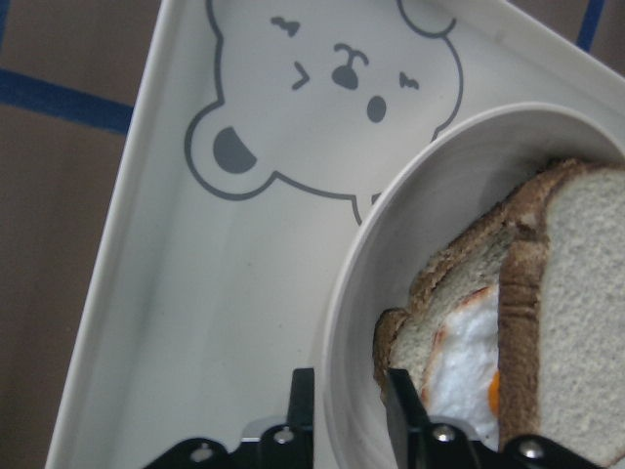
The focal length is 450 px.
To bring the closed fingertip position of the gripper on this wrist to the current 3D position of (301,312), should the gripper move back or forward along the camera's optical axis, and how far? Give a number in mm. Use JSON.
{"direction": "forward", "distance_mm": 27}

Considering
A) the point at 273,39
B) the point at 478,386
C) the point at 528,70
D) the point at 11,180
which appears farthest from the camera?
the point at 528,70

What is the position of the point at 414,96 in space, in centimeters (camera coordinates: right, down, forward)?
(4.3, -6.0, 19.4)

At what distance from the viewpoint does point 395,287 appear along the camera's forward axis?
0.188 m

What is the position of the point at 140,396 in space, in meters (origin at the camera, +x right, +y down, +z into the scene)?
(-0.063, 0.058, 0.164)

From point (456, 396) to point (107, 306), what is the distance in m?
0.139

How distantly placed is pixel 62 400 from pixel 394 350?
122mm

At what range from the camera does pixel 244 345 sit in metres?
0.178

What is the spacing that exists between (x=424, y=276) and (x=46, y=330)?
0.468ft

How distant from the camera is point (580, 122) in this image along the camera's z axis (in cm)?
19.2

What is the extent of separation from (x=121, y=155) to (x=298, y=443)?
10.8 cm

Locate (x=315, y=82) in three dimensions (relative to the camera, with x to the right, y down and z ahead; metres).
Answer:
(0.000, -0.059, 0.175)

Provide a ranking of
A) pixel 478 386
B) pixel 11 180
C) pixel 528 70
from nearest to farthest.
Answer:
1. pixel 11 180
2. pixel 478 386
3. pixel 528 70

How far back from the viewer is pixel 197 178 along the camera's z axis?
16.2 centimetres

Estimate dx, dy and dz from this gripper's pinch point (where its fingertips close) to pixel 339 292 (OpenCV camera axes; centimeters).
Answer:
(-0.3, -3.6, 1.3)

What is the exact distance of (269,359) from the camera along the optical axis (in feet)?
0.603

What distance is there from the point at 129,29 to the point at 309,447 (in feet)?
0.456

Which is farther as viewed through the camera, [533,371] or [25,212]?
[533,371]

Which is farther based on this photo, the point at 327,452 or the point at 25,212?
the point at 327,452

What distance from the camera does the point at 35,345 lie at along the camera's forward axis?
0.150 metres

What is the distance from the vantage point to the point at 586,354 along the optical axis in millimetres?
190

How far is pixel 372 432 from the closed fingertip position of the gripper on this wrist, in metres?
0.038

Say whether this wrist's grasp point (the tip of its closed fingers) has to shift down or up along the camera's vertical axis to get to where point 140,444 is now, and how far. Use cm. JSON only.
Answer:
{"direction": "down", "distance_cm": 1.9}

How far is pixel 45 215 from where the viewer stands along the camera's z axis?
146mm

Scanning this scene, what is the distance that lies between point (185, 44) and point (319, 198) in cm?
7.4

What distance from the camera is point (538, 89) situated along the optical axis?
22.4cm

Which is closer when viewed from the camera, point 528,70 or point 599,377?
point 599,377
